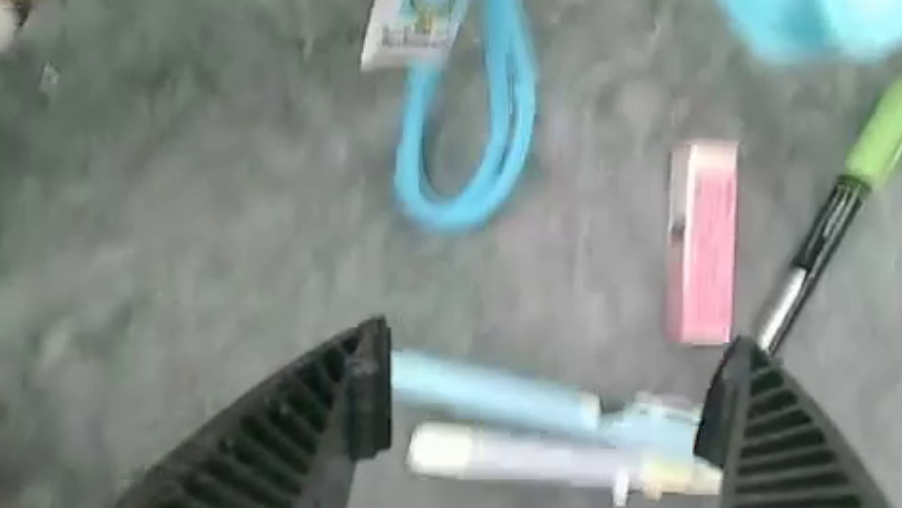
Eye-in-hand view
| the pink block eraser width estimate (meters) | 0.020 |
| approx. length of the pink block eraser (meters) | 0.063 |
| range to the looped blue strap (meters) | 0.261 |
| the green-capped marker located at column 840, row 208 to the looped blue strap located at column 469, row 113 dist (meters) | 0.129 |
